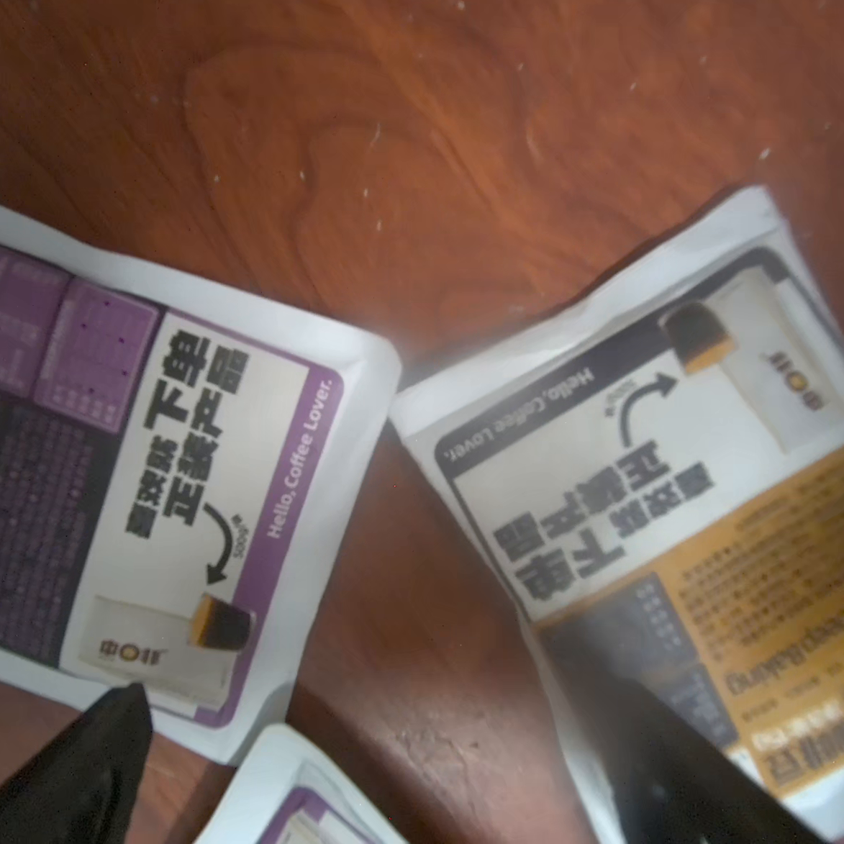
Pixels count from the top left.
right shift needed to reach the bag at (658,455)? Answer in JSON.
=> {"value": true}
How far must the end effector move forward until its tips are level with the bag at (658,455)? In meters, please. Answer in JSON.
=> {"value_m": 0.028}
